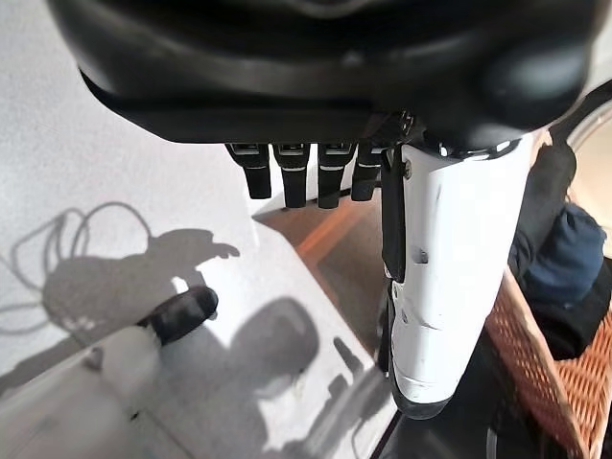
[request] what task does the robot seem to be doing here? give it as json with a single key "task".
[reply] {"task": "handling laundry"}
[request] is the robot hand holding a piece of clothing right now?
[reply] no, there's no clothing in the hand.
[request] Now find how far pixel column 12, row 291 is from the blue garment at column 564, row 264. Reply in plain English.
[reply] Straight line: 28.2 inches.
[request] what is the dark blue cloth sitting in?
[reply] a woven basket
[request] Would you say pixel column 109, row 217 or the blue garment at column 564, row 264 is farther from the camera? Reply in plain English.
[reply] I think pixel column 109, row 217.
